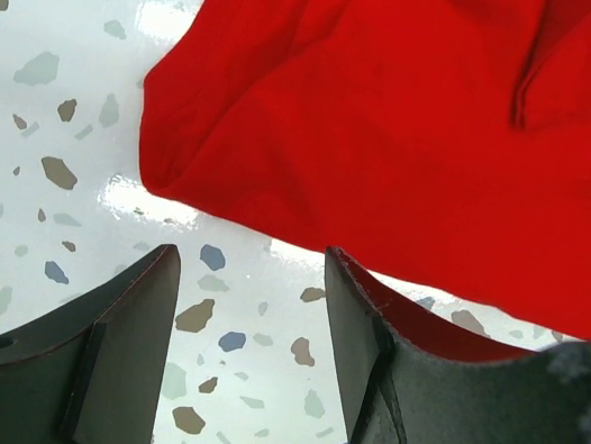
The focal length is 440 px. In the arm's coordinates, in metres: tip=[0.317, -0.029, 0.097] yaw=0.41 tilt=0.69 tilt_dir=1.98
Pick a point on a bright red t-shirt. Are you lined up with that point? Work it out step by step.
Bright red t-shirt: at (402, 101)
Spot straight below the gripper: (256, 207)
Gap right in the picture: about 0.071 m
Gap up in the picture: about 0.054 m
Picture right, in the arm's axes = (cos(yaw), sin(yaw)) = (cos(0.41), sin(0.41)) = (0.917, 0.399)
Picture up, in the arm's axes = (-sin(yaw), cos(yaw)) = (-0.399, 0.917)
Move = gap right * picture right + gap up * picture up = 0.071 * (0.917, 0.399) + 0.054 * (-0.399, 0.917) = (0.044, 0.078) m
Target = tip + move = (0.317, -0.029) + (0.044, 0.078) = (0.361, 0.049) m
Length of the move = sqrt(0.044^2 + 0.078^2) = 0.090 m
Lined up (within 0.02 m)? 0.090 >= 0.02, so no
